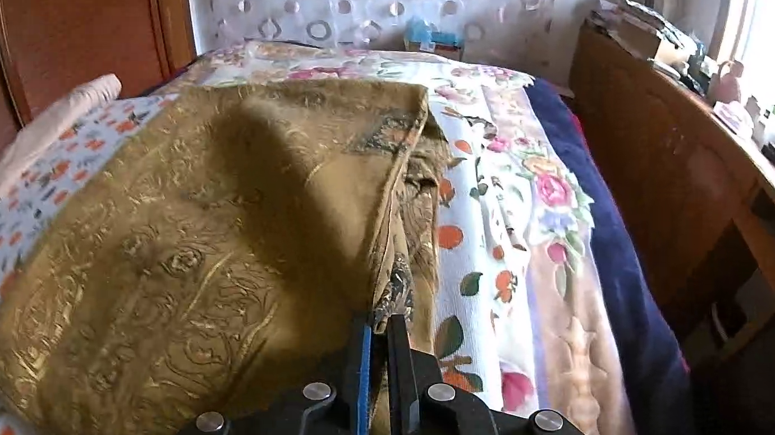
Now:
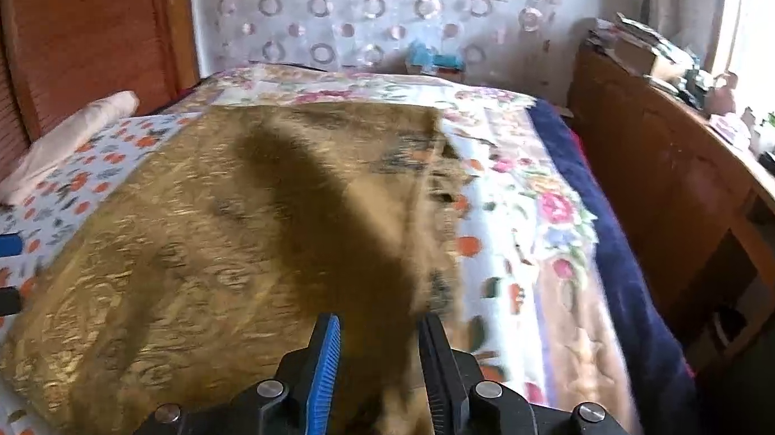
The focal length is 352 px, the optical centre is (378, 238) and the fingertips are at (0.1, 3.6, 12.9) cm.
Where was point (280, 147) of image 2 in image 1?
[253, 129]
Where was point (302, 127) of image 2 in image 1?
[276, 106]
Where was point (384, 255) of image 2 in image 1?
[346, 244]
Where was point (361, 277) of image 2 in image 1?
[320, 266]
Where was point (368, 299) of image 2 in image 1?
[325, 290]
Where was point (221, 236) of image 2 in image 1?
[185, 225]
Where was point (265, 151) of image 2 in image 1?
[239, 133]
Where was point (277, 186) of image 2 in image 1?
[246, 171]
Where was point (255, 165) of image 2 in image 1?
[227, 148]
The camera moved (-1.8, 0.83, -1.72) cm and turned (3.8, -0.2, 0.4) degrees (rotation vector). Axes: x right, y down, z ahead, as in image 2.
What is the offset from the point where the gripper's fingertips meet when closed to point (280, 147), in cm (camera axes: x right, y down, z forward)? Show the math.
In image 1: (253, 129)
Lens distortion: too large to triangulate
Estimated depth ≈ 29.1 cm
Right of the camera ≈ -8.6 cm
Down from the camera ≈ -8.0 cm
Offset = (right, down, depth) - fingertips = (-8.6, -8.0, 29.1) - (0.1, 3.6, 12.9) = (-8.7, -11.6, 16.2) cm
Between the fingers? no
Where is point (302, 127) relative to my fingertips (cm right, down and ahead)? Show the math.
In image 1: (276, 106)
Lens distortion: too large to triangulate
Estimated depth ≈ 31.2 cm
Right of the camera ≈ -7.2 cm
Down from the camera ≈ -10.4 cm
Offset = (right, down, depth) - fingertips = (-7.2, -10.4, 31.2) - (0.1, 3.6, 12.9) = (-7.3, -14.0, 18.3) cm
Between the fingers? no
